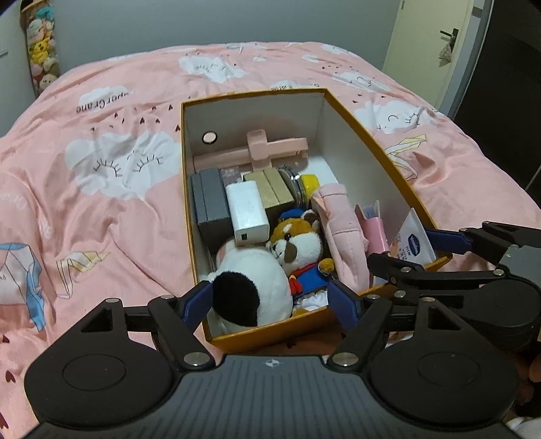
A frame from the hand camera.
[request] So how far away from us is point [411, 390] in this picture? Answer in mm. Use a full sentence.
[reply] The distance from the camera to point [411, 390] is 42 millimeters.
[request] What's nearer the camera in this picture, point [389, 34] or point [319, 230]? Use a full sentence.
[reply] Of point [389, 34] and point [319, 230], the one in front from the camera's view is point [319, 230].
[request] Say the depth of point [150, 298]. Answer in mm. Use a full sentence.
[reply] The camera is separated from point [150, 298] by 254 millimeters.
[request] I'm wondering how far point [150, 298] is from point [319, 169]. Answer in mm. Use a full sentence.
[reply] The 3D distance between point [319, 169] and point [150, 298] comes to 305 millimeters.
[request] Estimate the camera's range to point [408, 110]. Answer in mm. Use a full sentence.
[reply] Relative to the camera, point [408, 110] sits at a depth of 470 millimeters.
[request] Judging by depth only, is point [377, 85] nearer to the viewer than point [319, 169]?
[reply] No
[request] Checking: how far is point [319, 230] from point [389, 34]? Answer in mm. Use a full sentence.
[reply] The actual distance between point [319, 230] and point [389, 34] is close to 2677 millimeters.
